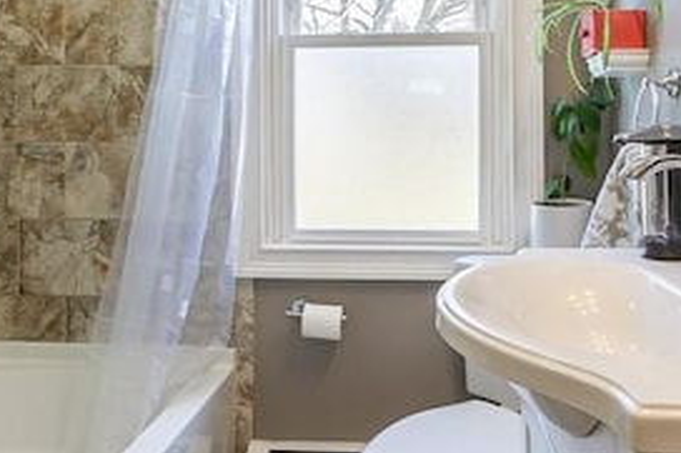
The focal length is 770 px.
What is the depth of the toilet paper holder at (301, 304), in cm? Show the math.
Opposite edges: (286, 307), (345, 312)
True size: about 17.6 cm
Size in pixels = sqrt((345 - 286)^2 + (312 - 307)^2) = 59 px
Distance = focal length * true size / size in pixels = 770 * 17.6 / 59 = 229.7 cm
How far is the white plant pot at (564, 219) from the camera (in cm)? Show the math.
Opposite edges: (529, 212), (591, 212)
True size: about 16.3 cm
Size in pixels = 591 - 529 = 62 px
Distance = focal length * true size / size in pixels = 770 * 16.3 / 62 = 202.4 cm
